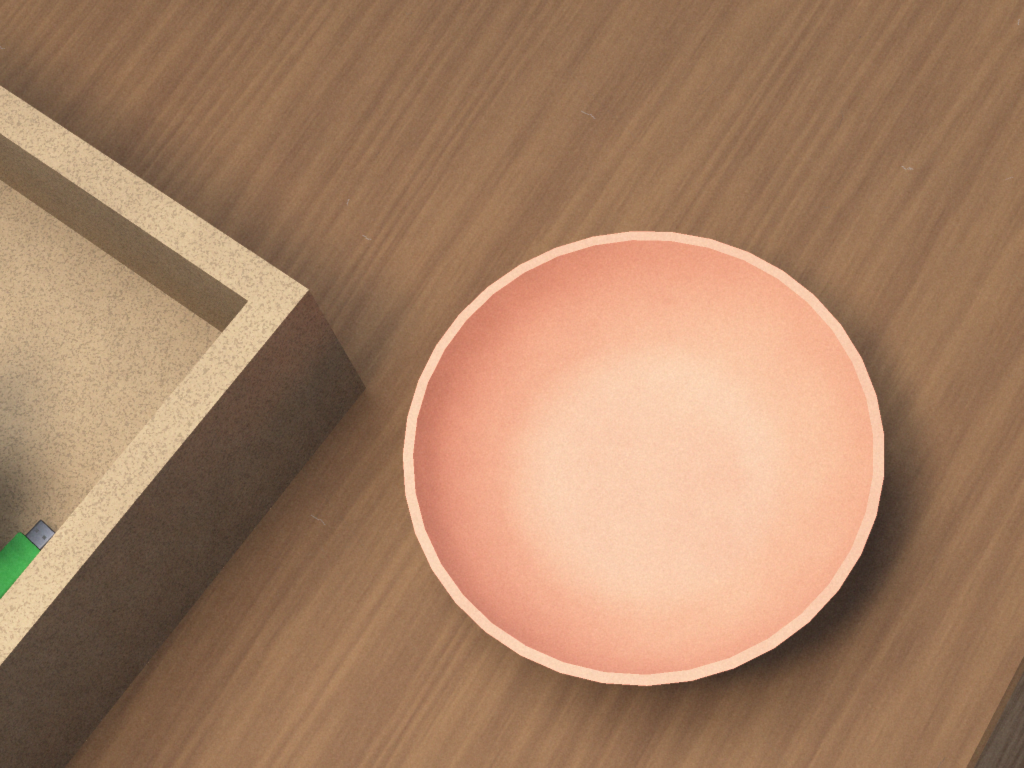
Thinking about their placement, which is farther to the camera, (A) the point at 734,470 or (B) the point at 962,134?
(B) the point at 962,134

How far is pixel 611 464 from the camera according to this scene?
476 millimetres

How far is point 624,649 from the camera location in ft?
1.442

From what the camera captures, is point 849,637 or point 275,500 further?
point 275,500

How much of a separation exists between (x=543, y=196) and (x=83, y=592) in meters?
0.200

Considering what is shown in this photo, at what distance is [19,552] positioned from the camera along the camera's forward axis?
486mm

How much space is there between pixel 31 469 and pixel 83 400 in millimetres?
28

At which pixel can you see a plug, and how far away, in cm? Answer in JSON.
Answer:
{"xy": [22, 553], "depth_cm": 48.6}

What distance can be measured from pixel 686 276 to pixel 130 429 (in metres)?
0.186

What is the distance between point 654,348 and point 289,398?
11.5 cm

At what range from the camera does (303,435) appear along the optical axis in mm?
480

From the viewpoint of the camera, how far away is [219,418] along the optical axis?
42.9cm

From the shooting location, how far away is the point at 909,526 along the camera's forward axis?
1.514 feet

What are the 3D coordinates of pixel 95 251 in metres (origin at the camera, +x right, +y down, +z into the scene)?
(-0.142, -0.045, 0.529)

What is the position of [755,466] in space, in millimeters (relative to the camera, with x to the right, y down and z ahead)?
(74, 25, 470)

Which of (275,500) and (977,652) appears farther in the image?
(275,500)

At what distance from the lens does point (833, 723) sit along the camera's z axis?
44.3 centimetres

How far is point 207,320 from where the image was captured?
51.0 centimetres
